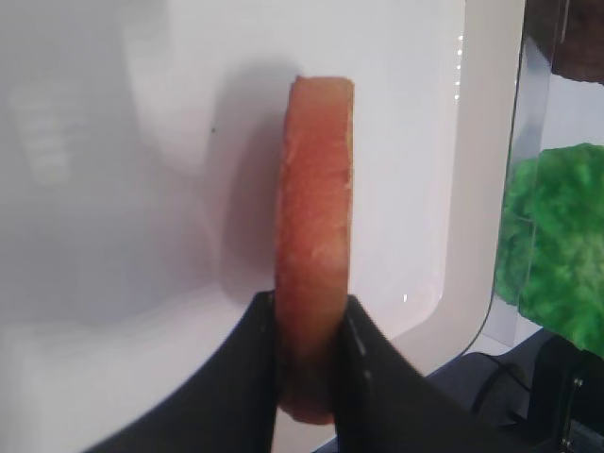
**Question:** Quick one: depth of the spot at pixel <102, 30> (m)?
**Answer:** 0.126 m

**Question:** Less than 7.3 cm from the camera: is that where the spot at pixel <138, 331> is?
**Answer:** no

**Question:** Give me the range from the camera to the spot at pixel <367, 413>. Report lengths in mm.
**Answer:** 67 mm

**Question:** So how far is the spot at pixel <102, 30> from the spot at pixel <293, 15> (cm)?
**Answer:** 6.2 cm

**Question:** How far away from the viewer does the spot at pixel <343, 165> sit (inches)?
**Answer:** 3.7 in

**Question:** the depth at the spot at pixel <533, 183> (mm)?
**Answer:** 248 mm

